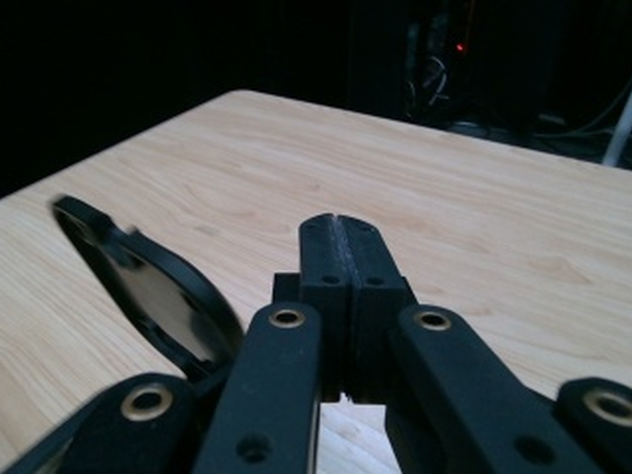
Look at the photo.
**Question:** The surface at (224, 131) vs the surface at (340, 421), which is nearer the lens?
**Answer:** Closer: the surface at (340, 421)

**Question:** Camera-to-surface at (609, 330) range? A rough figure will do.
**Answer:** Roughly 27 cm from the viewpoint.

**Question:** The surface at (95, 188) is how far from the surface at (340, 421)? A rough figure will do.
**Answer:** Just about 36 cm.

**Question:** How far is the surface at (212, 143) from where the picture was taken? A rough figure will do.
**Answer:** The camera is 51 cm from the surface at (212, 143).

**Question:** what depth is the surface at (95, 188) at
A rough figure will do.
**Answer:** I'd estimate 45 cm.

